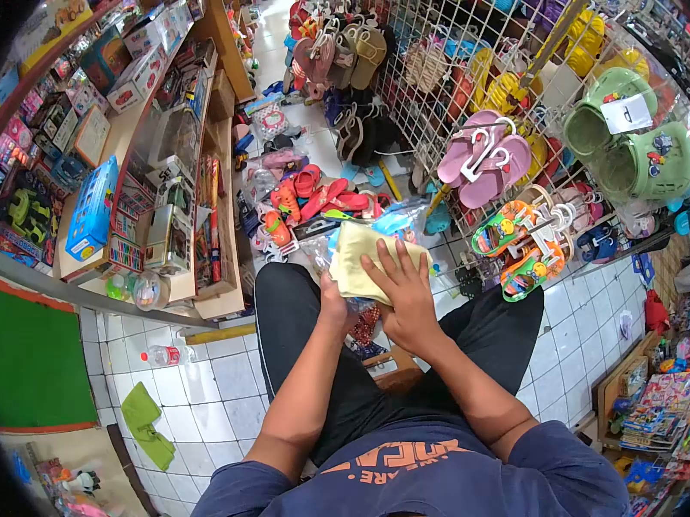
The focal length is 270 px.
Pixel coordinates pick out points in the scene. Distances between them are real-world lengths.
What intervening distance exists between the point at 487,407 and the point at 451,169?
0.48 metres

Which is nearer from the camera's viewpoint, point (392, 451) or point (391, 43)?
point (392, 451)

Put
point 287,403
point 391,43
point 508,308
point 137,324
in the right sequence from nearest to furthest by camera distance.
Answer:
1. point 287,403
2. point 508,308
3. point 391,43
4. point 137,324

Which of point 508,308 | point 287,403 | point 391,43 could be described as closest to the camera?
point 287,403

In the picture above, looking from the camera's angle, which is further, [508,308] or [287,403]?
[508,308]

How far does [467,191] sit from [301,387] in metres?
0.51

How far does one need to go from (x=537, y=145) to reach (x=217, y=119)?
1.31m

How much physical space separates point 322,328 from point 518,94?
55.8cm

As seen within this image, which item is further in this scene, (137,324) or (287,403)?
(137,324)

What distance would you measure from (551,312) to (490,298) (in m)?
0.82

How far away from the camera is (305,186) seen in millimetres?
1041

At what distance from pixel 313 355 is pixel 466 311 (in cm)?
47.5

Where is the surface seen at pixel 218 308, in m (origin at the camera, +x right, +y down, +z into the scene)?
(-0.462, 0.181, 0.876)

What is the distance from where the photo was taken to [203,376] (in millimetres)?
1007

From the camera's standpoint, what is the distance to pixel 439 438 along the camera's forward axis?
1.004 ft

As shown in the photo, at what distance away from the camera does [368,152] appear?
1.01m

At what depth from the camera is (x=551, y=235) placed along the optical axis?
0.34 m

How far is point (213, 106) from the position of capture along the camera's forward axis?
102.8cm

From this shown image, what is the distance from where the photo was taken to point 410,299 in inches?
13.70

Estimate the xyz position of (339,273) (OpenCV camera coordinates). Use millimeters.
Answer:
(-8, 20, 359)

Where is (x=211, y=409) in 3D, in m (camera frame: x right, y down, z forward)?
(-0.620, 0.687, 0.950)

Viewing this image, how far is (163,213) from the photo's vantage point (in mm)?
532

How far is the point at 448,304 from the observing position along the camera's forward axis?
1.03m
